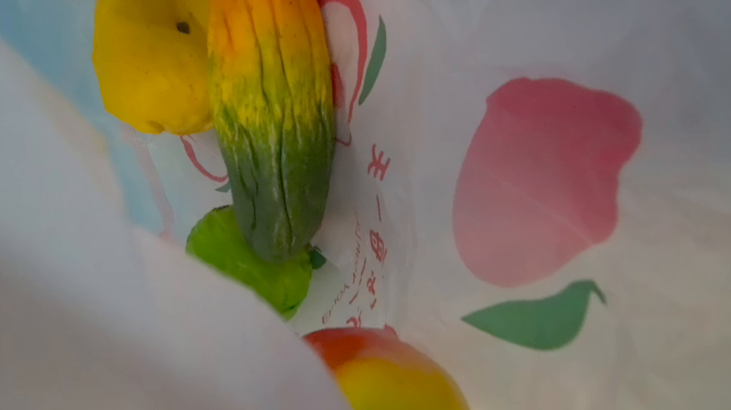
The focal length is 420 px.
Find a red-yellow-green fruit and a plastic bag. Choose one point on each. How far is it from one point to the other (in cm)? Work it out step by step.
Red-yellow-green fruit: at (268, 44), depth: about 16.0 cm
Plastic bag: at (634, 207), depth: about 12.4 cm
Difference across the image: about 13.1 cm
Depth difference = 16.0 - 12.4 = 3.6 cm
Straight-line distance = sqrt(difference across the image^2 + depth difference^2) = sqrt(13.1^2 + 3.6^2) = 13.6 cm
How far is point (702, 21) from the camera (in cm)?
10.1
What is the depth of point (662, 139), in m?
0.11
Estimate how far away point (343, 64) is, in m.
0.18
